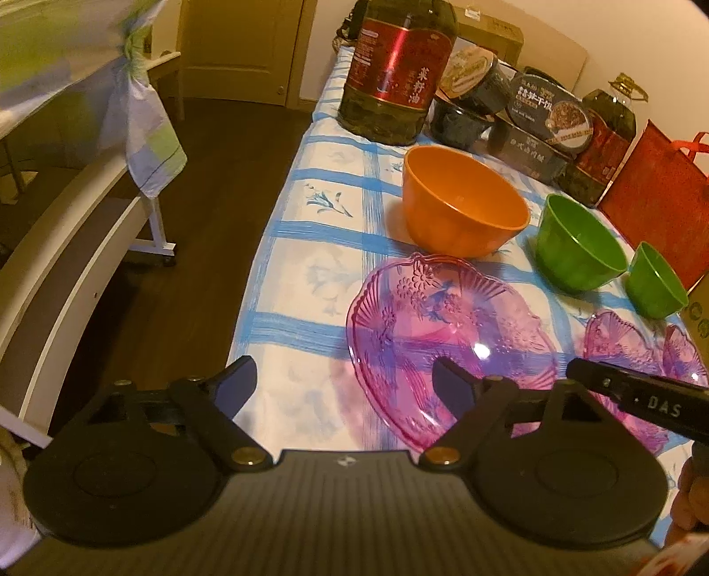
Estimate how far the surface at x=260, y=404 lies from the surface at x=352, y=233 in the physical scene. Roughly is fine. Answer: 0.20 m
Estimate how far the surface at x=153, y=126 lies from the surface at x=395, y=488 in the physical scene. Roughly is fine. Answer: 0.73 m
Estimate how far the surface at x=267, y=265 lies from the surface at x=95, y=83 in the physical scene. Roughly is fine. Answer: 0.63 m
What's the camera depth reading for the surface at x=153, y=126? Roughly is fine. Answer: 0.54 m
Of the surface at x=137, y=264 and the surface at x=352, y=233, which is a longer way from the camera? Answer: The surface at x=137, y=264
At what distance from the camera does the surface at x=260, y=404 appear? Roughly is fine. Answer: 0.20 m
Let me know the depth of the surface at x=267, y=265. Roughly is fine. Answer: 0.28 m
